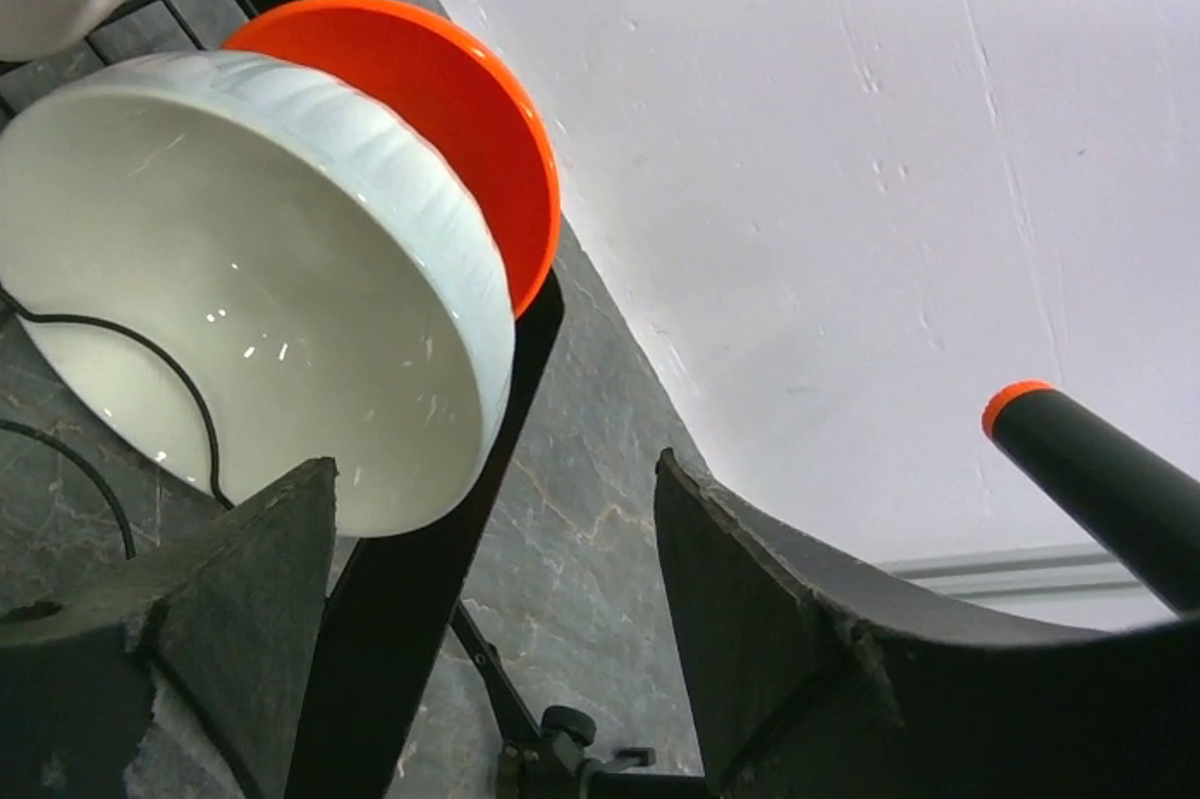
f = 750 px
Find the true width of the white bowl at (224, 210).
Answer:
10.3cm
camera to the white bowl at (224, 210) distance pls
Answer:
16.8cm
